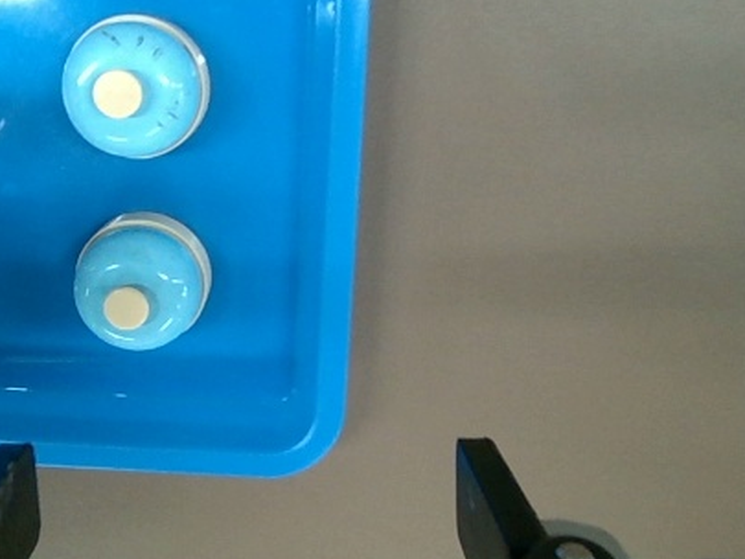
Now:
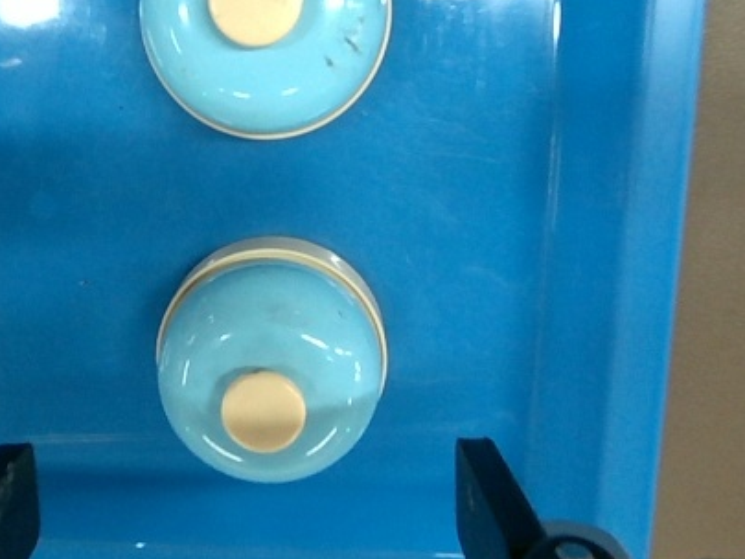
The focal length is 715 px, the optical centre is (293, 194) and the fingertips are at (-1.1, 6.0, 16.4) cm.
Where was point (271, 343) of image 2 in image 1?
[131, 272]
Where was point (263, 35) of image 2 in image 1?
[122, 113]
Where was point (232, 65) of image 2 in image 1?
[109, 125]
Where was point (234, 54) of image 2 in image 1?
[109, 120]
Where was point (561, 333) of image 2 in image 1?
[303, 268]
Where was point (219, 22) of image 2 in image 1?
[99, 106]
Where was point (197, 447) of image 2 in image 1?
[96, 330]
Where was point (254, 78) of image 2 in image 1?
[121, 132]
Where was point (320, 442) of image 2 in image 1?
[164, 325]
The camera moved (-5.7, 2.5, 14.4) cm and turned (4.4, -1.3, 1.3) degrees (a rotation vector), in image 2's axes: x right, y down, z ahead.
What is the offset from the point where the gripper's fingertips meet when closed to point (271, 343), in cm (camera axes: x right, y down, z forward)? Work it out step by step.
Same point in image 1: (131, 272)
Lens distortion: small
With the camera's turn undone = (131, 272) rotated by (-4.4, 1.3, -1.3) degrees = (149, 331)
Parallax in x = 149 - 271 = -122 px
Pixels from centre = 149 - 293 = -144 px
Depth = (focal length × move right - pixels from centre × move ahead) / parallax = (715 × (-5.7) - (-144) × 14.4) / (-122) = (-4075.5 - (-2073.6)) / (-122) = -2001.9 / (-122) = 16.4 cm
Right of the camera = (x - centre x) × depth / focal length = (271 - 293) × 16.4 / 715 = -0.5 cm
Down from the camera = (y - centre y) × depth / focal length = (343 - 194) × 16.4 / 715 = 3.4 cm
Offset = (right, down, depth) - fingertips = (-0.5, 3.4, 16.4) - (-1.1, 6.0, 16.4) = (0.6, -2.6, 0.0) cm
Would closing now pinch that exact spot? no
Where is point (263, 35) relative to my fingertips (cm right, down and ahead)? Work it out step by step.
Same point in image 1: (122, 113)
Lens distortion: small
With the camera's turn undone = (122, 113) rotated by (-4.4, 1.3, -1.3) degrees = (139, 172)
Parallax in y = 172 - 35 = 137 px
Pixels from centre = 172 - 194 = -22 px
Depth = (focal length × move down - pixels from centre × move ahead) / parallax = (715 × 2.5 - (-22) × 14.4) / 137 = (1787.5 - (-316.8)) / 137 = 2104.3 / 137 = 15.4 cm
Right of the camera = (x - centre x) × depth / focal length = (263 - 293) × 15.4 / 715 = -0.6 cm
Down from the camera = (y - centre y) × depth / focal length = (35 - 194) × 15.4 / 715 = -3.4 cm
Offset = (right, down, depth) - fingertips = (-0.6, -3.4, 15.4) - (-1.1, 6.0, 16.4) = (0.5, -9.4, -1.0) cm
Would closing now pinch that exact spot? no
